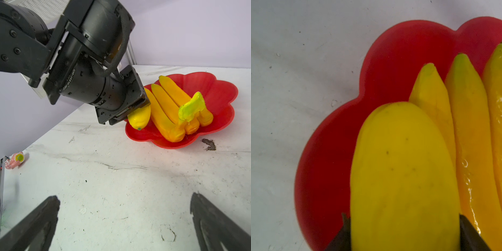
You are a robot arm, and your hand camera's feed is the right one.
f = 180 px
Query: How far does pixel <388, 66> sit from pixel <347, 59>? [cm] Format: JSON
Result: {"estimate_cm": 5.7}
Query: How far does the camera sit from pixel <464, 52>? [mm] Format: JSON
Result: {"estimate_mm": 132}
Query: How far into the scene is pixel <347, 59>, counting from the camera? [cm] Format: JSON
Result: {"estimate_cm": 16.6}
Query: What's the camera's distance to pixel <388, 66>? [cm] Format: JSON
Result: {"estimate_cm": 12.3}
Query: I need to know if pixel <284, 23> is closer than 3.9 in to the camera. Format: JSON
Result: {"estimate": false}
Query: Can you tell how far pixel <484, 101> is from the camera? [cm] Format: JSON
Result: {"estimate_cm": 11.0}
